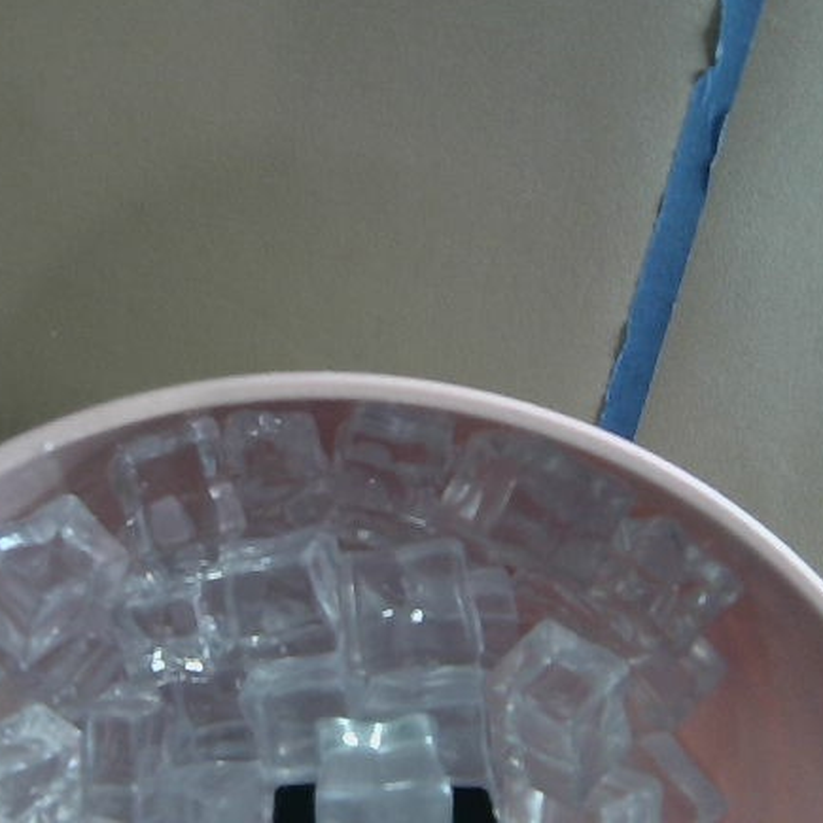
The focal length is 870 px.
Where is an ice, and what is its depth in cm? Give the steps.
Pixel: (383, 770)
Opposite edges: (320, 768), (441, 768)
Size in the image = 441 - 320 = 121 px
True size ≈ 2.0 cm
Depth = focal length · true size / size in the image = 870 · 2.0 / 121 = 14.4 cm
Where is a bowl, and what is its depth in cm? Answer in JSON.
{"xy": [803, 736], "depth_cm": 15.7}
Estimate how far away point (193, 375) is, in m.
0.23
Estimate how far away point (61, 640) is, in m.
0.17
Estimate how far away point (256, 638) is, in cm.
17.3
